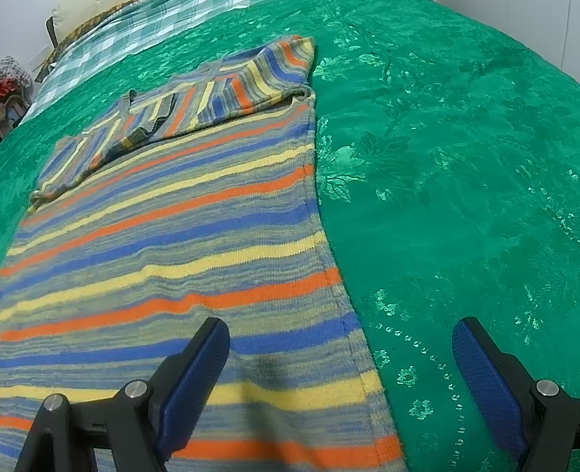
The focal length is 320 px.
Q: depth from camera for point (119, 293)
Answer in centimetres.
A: 18.7
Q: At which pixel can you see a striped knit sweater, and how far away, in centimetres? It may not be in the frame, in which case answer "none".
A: (166, 251), 19.9 cm
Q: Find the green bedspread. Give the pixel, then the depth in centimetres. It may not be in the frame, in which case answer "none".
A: (517, 189), 14.7 cm
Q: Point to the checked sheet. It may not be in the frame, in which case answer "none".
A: (207, 4)
